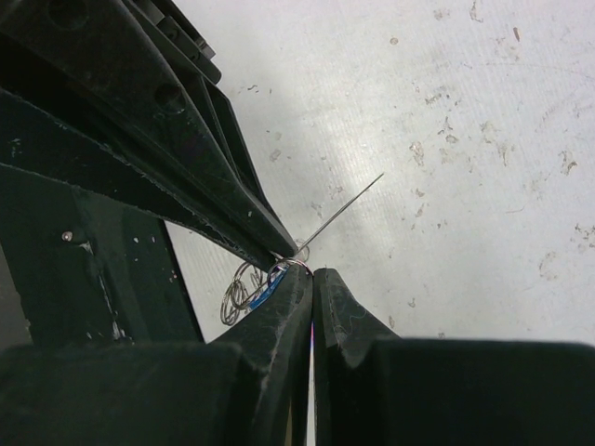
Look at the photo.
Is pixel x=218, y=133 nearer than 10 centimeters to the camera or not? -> No
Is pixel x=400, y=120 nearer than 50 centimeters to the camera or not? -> Yes
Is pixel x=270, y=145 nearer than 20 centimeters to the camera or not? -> No
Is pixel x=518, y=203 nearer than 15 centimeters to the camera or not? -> No
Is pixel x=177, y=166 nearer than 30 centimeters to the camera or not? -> Yes
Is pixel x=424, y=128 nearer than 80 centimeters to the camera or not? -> Yes
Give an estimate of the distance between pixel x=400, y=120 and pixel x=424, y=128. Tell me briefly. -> Straight-line distance, pixel x=400, y=120 to pixel x=424, y=128: 2.2 centimeters.
